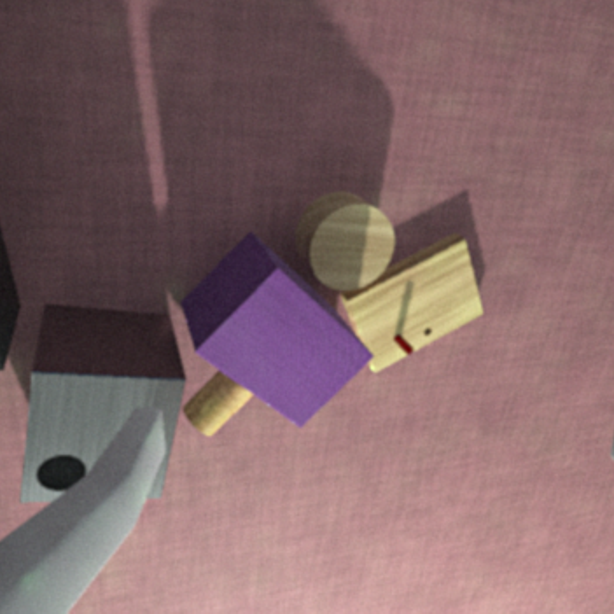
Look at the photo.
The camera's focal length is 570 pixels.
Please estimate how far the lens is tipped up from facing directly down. 32°.
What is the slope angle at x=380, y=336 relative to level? 0°.
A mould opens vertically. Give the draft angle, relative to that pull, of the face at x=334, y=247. 90°.
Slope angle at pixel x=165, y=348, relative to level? 90°.
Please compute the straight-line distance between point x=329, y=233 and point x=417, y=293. 8.2 cm.
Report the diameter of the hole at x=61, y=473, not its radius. 2.1 cm.
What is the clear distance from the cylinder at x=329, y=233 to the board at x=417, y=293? 1.3 cm.
